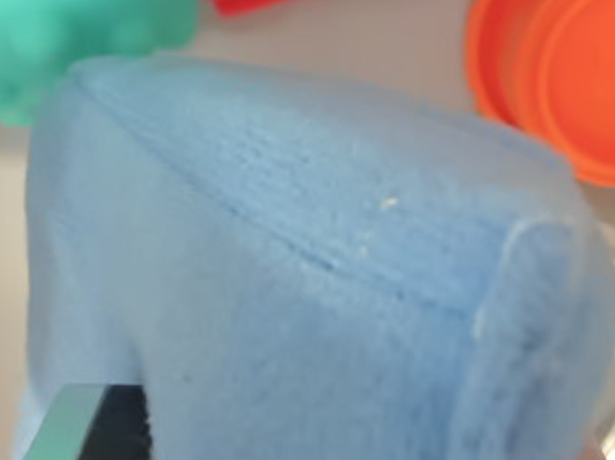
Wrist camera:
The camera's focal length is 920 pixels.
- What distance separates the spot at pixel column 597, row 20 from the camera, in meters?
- 0.147 meters, roughly.
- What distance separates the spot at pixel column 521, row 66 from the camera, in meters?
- 0.151 meters, roughly.
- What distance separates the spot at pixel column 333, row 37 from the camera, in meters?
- 0.179 meters, roughly.
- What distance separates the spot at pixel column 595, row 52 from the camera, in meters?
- 0.149 meters, roughly.
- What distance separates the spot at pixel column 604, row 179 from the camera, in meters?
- 0.158 meters, roughly.
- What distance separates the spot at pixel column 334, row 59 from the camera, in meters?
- 0.181 meters, roughly.
